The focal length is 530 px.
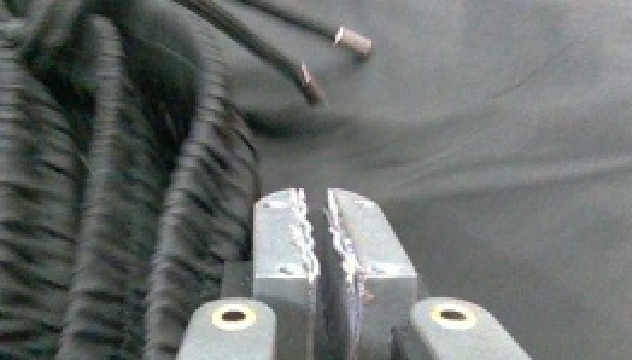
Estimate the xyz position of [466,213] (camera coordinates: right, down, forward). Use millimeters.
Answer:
(46, 11, 167)

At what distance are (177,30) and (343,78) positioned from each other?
72 mm

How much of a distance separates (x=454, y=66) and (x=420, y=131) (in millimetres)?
33

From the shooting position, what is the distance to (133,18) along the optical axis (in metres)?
0.168

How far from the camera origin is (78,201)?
14.1 centimetres

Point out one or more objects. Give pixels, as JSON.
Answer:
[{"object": "waistband", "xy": [1, 213]}]

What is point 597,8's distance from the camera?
0.672 ft

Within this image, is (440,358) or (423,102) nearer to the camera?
(440,358)

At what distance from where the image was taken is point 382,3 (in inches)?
9.29

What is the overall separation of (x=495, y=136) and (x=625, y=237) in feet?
0.163

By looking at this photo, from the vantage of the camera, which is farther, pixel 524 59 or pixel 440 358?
pixel 524 59

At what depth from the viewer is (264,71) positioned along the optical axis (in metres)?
0.222

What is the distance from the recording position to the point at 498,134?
0.182 metres

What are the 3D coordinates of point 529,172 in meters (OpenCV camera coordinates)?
(0.066, -0.002, 0.171)

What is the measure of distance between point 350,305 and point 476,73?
0.144m

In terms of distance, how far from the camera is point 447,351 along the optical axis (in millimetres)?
65

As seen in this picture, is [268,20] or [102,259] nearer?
[102,259]

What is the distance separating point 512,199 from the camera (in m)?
0.167
